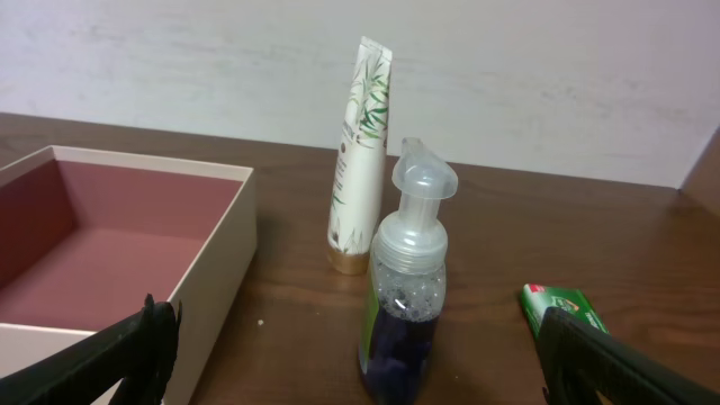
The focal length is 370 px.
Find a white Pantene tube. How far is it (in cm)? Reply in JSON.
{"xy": [363, 140], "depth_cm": 29.2}
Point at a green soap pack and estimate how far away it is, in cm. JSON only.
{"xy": [541, 297], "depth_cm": 32.0}
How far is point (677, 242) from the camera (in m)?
0.478
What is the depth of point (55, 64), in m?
0.570
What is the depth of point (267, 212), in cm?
44.3
